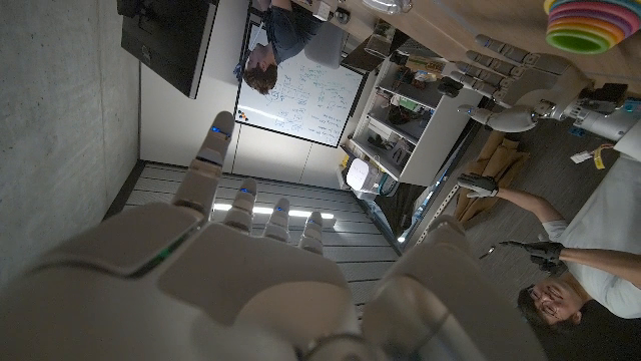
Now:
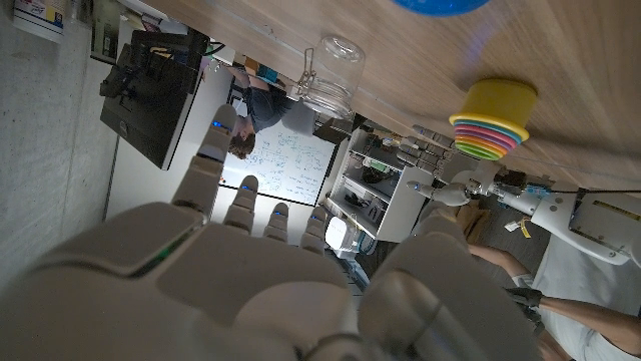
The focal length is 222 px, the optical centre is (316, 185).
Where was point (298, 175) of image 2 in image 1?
[321, 114]
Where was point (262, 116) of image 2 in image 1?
[285, 44]
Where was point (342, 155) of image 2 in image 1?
[367, 93]
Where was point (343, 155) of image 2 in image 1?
[369, 93]
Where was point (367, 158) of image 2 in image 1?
[395, 96]
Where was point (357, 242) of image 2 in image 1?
[378, 184]
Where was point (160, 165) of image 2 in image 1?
[187, 94]
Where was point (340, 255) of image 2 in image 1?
[360, 196]
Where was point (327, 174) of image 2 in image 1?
[350, 114]
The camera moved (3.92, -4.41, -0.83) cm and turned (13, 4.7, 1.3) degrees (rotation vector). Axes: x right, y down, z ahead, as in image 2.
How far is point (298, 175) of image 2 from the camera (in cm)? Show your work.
Match in image 1: (321, 114)
Lens distortion: small
Corrected for the turn = (321, 114) rotated by (-13, -4.7, -1.3) degrees = (302, 167)
Disparity in y = 167 − 175 = -8 px, too small to triangulate
Depth by eye ≈ 245.8 cm
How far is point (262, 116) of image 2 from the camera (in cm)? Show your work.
Match in image 1: (285, 44)
Lens distortion: small, but non-square pixels can throw off triangulation
Depth by eye ≈ 157.1 cm
